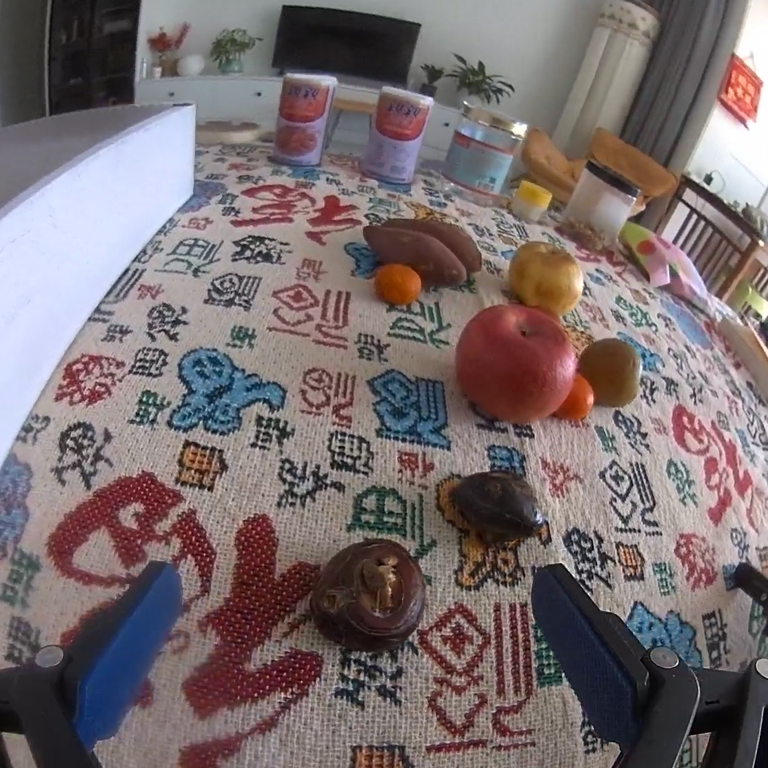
[request] To pick up the dark chestnut at (369, 590), how wide is it across? A rough figure will do. Reply in plain English.
[reply] The breadth of the dark chestnut at (369, 590) is about 4 cm.
[request] For my depth test, please say which of the red apple at (516, 356) and the dark chestnut at (369, 590) is the farther object. Reply in plain English.
[reply] From the camera's viewpoint, the farther of the red apple at (516, 356) and the dark chestnut at (369, 590) is the red apple.
